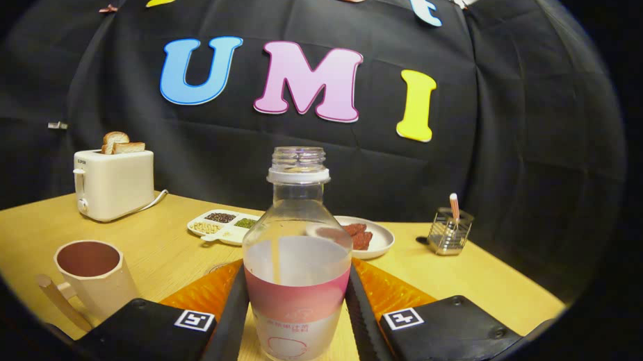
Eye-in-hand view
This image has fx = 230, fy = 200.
sensor-to-table at pixel (x=163, y=247) distance = 29.8 cm
sensor-to-spot at (x=334, y=98) distance = 67.7 cm
sensor-to-spot at (x=420, y=260) distance = 39.8 cm
sensor-to-spot at (x=361, y=229) distance = 49.6 cm
sensor-to-spot at (x=377, y=17) distance = 64.6 cm
sensor-to-spot at (x=185, y=74) distance = 59.8 cm
